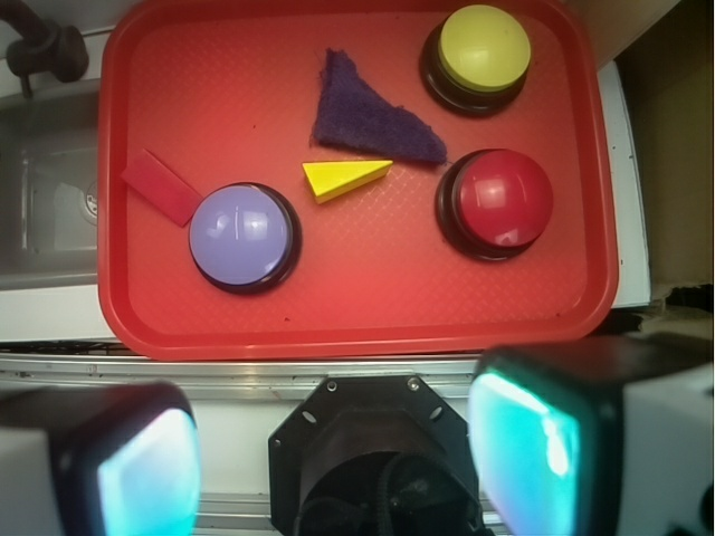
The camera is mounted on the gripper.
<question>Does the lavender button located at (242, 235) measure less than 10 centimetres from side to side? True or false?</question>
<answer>True.</answer>
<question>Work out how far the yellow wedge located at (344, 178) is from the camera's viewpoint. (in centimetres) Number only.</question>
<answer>26.2</answer>
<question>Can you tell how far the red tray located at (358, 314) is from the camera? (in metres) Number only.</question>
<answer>0.288</answer>
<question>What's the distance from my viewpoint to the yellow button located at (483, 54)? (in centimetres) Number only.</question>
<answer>26.5</answer>
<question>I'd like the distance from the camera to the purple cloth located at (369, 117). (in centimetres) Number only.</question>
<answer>27.9</answer>
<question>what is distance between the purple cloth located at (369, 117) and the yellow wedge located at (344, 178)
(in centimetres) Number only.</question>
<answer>5.7</answer>
